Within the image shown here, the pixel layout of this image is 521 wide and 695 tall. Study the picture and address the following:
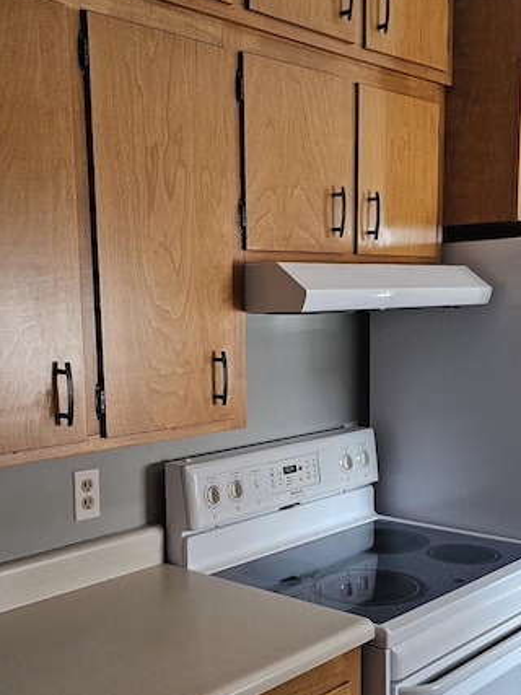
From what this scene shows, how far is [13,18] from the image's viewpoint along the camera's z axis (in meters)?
1.60

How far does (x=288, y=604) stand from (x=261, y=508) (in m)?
0.46

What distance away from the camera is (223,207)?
6.50 feet

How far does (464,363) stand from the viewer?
2.53 meters

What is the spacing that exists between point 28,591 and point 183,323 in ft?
2.06

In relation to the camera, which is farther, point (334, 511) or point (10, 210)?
point (334, 511)

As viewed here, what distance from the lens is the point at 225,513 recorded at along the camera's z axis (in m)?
2.19

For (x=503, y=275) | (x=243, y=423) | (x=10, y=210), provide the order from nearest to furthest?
(x=10, y=210)
(x=243, y=423)
(x=503, y=275)

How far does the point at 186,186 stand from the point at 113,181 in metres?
0.18

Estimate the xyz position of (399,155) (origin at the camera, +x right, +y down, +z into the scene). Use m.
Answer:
(0.36, -0.48, 2.45)

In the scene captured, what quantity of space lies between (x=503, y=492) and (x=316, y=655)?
3.31 feet

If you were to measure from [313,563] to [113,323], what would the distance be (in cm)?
84

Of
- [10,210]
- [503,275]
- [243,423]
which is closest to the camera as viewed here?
[10,210]

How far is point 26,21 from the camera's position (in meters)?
1.62

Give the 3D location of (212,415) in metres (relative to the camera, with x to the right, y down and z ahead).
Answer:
(-0.10, 0.15, 1.97)

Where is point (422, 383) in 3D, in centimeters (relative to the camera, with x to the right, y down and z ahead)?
(46, 10, 262)

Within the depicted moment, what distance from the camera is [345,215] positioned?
228 centimetres

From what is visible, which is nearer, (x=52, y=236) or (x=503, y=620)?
(x=52, y=236)

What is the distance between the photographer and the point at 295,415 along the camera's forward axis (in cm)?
258

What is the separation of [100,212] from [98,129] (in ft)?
0.47

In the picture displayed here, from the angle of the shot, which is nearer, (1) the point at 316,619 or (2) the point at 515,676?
(1) the point at 316,619

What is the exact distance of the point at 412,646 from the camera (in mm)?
1791

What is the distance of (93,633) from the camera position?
1.69m
